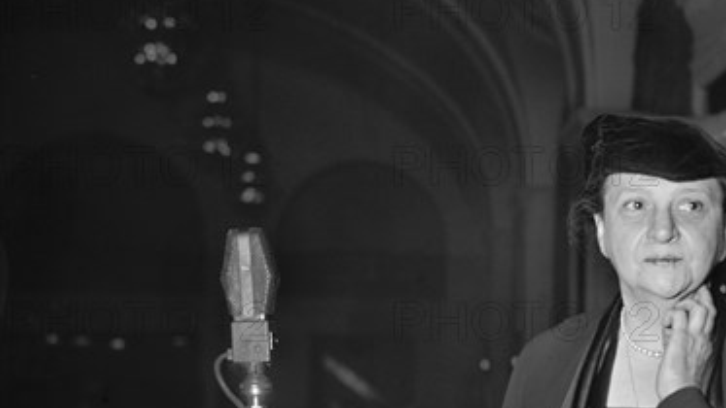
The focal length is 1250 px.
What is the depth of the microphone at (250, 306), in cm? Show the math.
Opposite edges: (247, 229), (247, 366)
Physical span across the view ≈ 27.5 cm
Span in the image = 366 - 229 = 137 px
Depth = focal length * physical span / span in the image = 1250 * 27.5 / 137 = 250.9 cm
